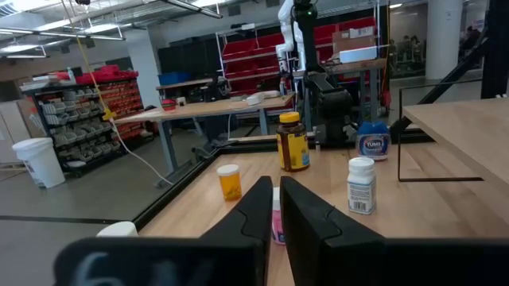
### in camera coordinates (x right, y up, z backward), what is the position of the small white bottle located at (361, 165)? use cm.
(16.7, -3.2, -40.8)

